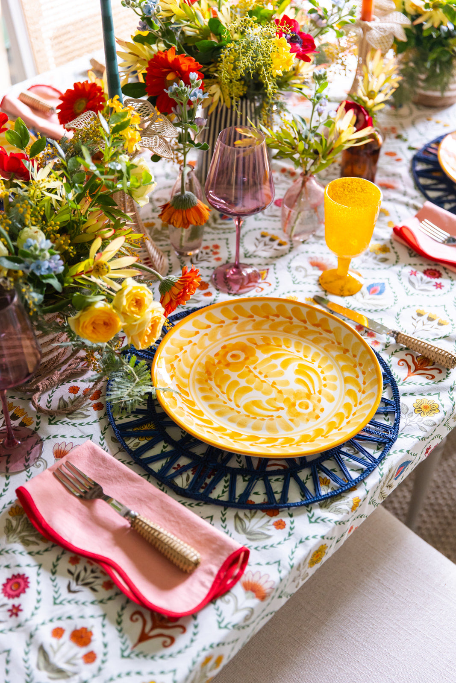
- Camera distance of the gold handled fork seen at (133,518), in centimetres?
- ~92.8 cm
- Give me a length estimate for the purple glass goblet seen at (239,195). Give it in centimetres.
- ~22.4 cm
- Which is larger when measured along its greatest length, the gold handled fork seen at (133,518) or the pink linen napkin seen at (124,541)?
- the pink linen napkin
